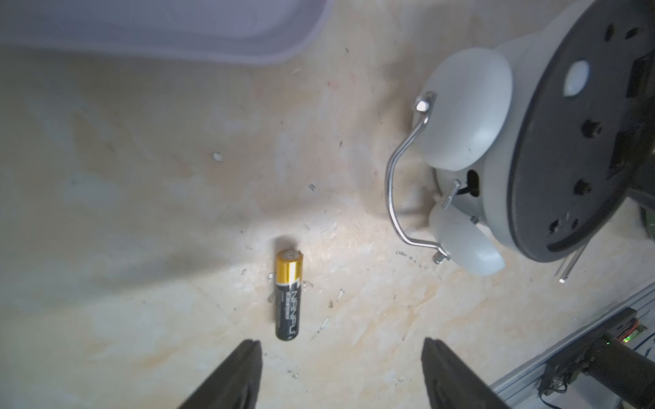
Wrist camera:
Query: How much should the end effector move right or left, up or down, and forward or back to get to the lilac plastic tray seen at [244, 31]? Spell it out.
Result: Left three centimetres, then up eleven centimetres, then forward four centimetres
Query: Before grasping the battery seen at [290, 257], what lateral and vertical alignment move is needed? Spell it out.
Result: Left two centimetres, then up two centimetres
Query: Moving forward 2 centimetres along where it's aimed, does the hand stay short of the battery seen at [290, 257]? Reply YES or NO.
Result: YES
